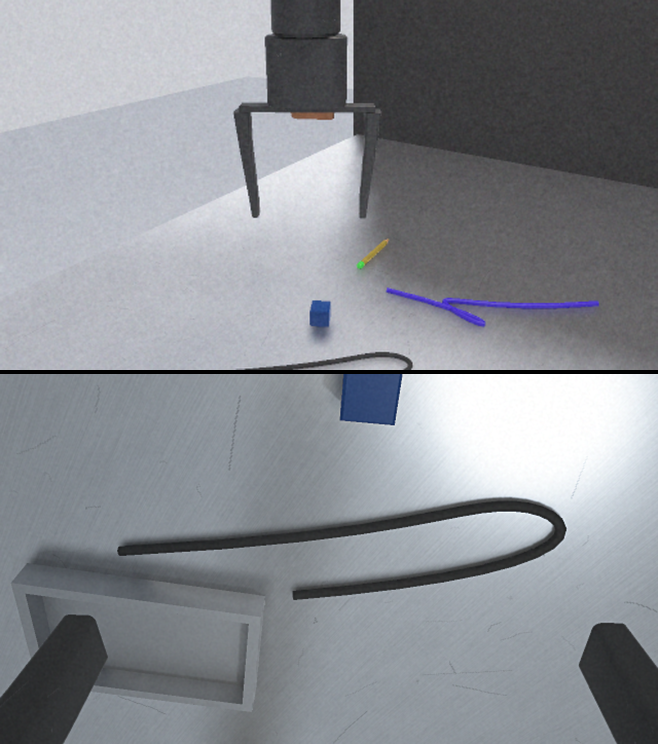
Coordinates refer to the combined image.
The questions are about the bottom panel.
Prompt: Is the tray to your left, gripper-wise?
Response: yes

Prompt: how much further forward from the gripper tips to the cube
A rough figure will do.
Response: Estimated 12cm.

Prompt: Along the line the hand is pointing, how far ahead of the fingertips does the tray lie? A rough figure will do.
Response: Roughly 14cm ahead of the tips.

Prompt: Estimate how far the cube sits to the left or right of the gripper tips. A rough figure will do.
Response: About 1cm to the right, I think.

